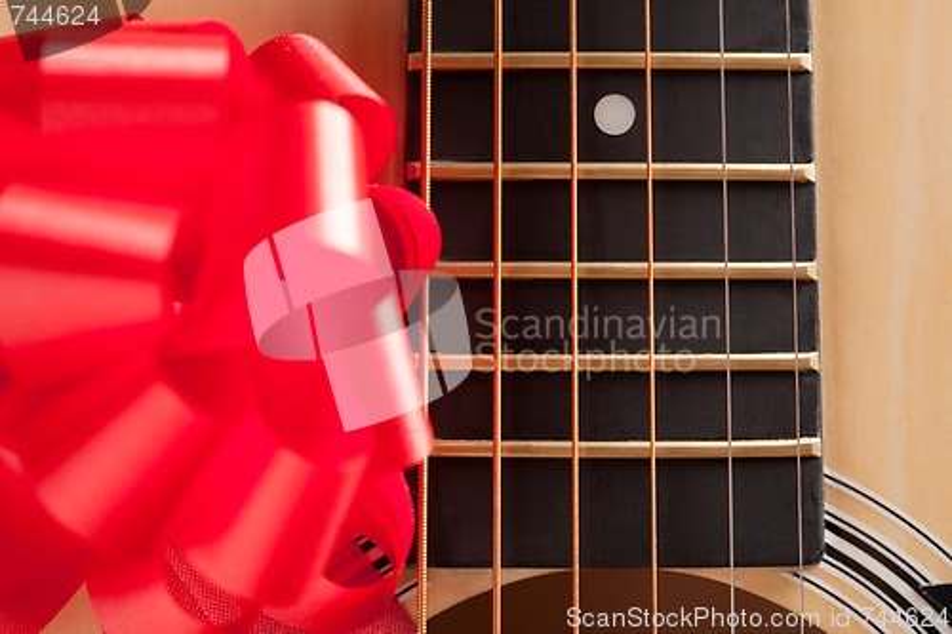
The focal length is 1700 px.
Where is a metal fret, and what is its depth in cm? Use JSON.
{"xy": [617, 172], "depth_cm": 23.3}
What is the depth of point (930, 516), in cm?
23.1
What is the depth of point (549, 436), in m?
0.23
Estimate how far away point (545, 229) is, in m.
0.23
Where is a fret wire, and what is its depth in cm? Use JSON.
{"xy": [614, 59], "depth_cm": 23.5}
